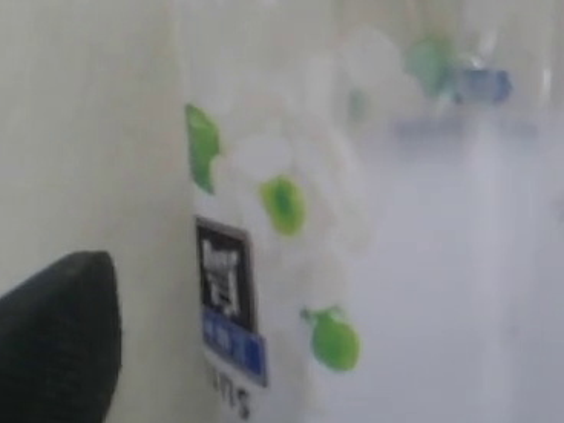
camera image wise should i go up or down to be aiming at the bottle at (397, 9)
Up.
